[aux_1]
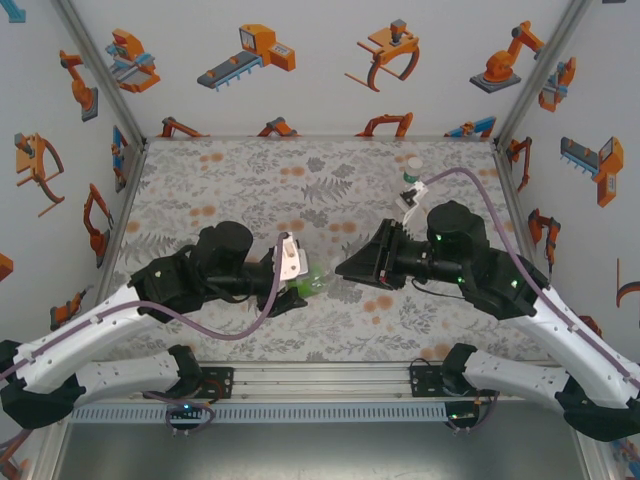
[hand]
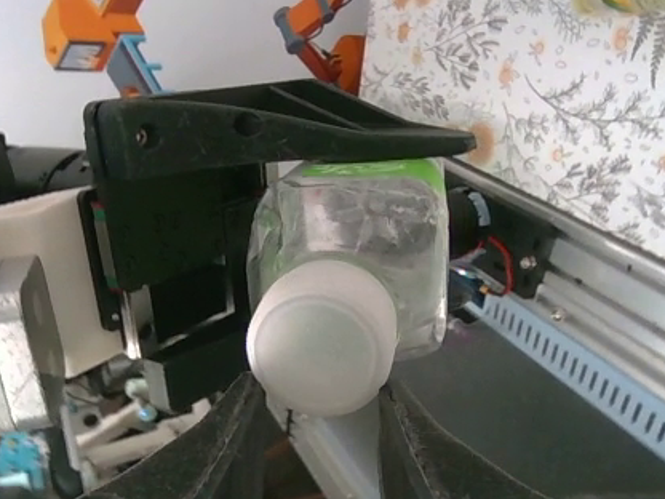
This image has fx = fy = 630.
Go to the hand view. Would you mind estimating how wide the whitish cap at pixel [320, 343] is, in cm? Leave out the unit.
3.1
